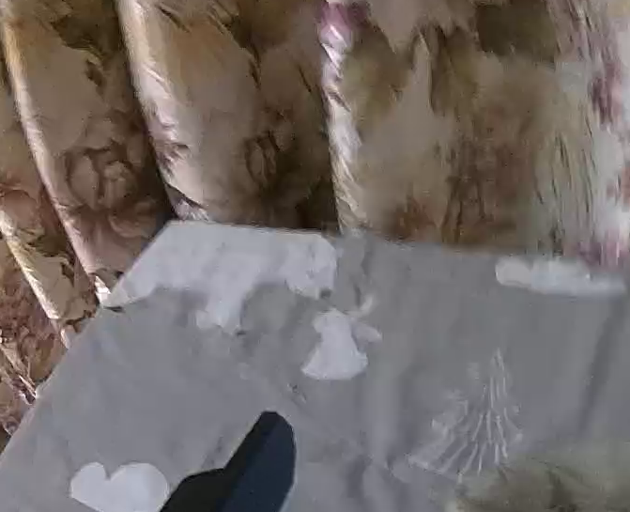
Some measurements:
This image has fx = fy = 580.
**Question:** Depth to the surface at [120, 469], please. Roughly is fine.
**Answer:** 11 inches

**Question:** What is the true 3D distance from the surface at [257, 269] to the surface at [111, 451]? Roughly is fine.
**Answer:** 6 inches

**Question:** Of the two, the surface at [552, 200] and the surface at [111, 451], which is closest to the camera?
**Answer:** The surface at [111, 451]

